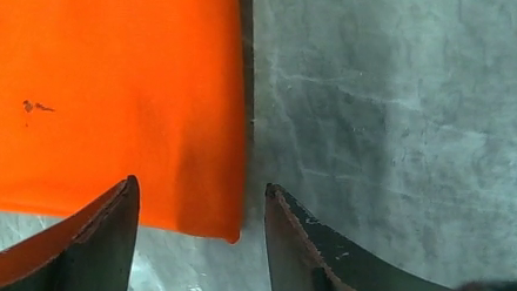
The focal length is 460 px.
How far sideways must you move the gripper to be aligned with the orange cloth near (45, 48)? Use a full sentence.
The off-center distance of the orange cloth from the gripper centerline is 7.0 centimeters to the left.
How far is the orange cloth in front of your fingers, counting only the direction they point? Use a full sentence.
Along where the gripper points, the separation between its tips and the orange cloth is 7.3 centimeters.
